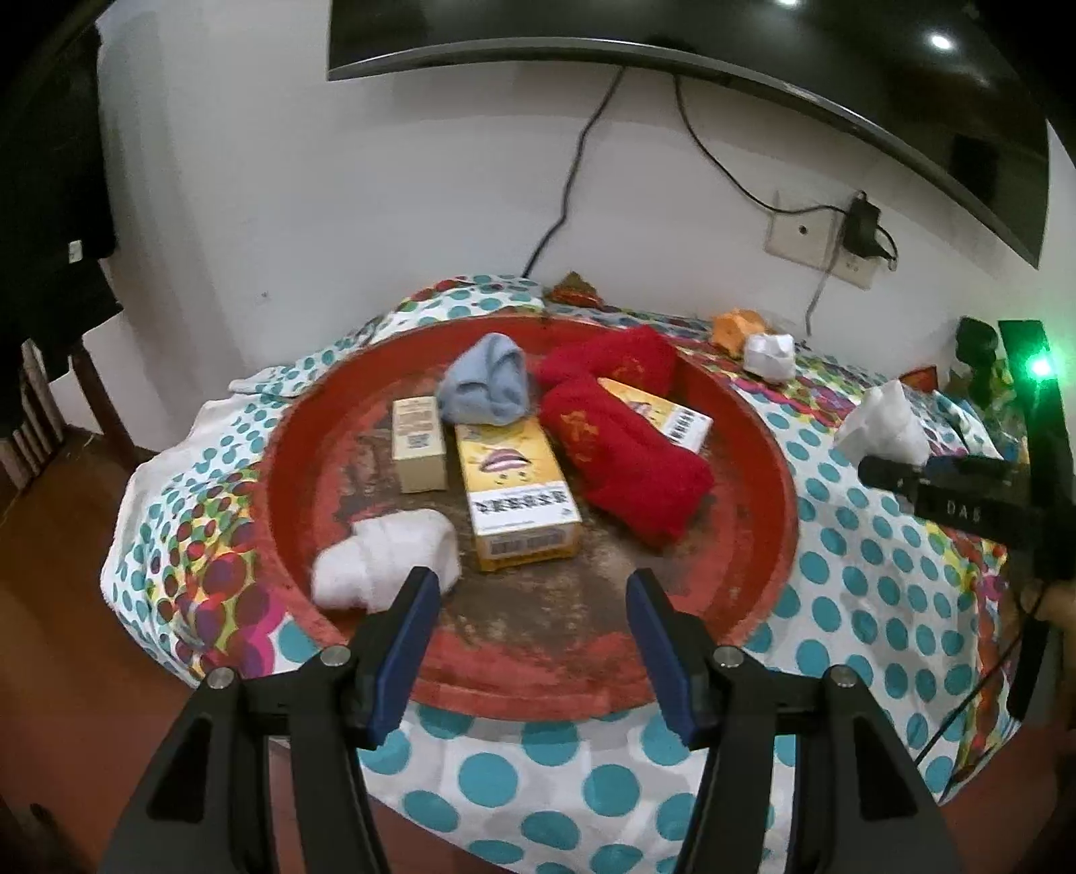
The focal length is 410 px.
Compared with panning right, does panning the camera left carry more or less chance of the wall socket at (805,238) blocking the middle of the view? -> less
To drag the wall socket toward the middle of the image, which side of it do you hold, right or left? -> left
